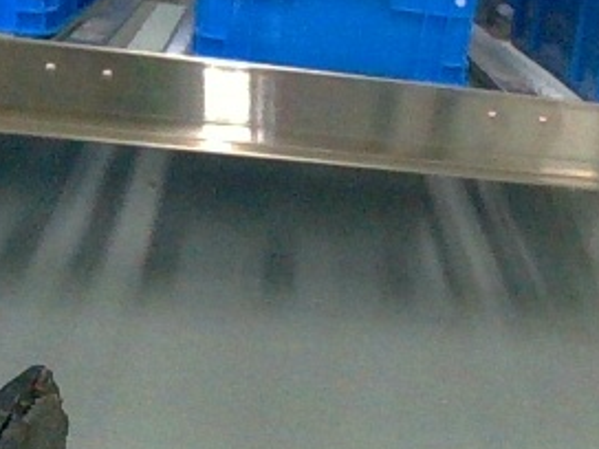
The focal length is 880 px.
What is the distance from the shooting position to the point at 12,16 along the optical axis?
39.44 inches

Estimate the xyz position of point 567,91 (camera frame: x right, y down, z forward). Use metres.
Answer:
(0.341, -0.170, 1.105)

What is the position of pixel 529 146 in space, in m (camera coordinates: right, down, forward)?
(0.262, -0.089, 0.991)

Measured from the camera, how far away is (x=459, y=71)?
1.03 m

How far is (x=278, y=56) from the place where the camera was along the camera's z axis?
1.01 m

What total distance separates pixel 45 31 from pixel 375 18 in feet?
1.24

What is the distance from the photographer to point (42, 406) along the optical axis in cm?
9.6

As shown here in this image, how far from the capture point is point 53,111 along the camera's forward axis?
955 mm

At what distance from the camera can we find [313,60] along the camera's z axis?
1012 mm

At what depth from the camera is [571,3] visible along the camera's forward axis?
1.10 metres

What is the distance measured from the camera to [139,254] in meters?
1.30

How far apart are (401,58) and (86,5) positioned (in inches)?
19.13

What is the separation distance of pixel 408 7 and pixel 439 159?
175 millimetres

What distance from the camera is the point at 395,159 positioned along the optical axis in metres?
0.98

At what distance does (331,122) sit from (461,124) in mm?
147

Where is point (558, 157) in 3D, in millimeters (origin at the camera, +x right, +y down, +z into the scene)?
(295, -77, 992)

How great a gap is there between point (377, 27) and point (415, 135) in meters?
0.13
